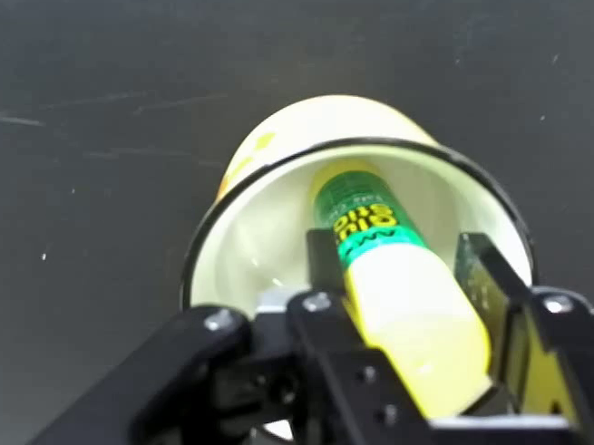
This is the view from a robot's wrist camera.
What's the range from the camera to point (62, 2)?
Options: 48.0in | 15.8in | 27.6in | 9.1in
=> 9.1in
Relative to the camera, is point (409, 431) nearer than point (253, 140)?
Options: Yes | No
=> Yes
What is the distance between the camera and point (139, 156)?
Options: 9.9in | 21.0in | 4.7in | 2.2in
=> 9.9in
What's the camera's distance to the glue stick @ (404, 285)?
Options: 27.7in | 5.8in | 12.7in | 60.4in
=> 5.8in
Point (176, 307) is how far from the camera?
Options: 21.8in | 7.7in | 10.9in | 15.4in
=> 10.9in
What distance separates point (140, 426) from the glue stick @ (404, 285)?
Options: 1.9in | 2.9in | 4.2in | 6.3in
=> 2.9in
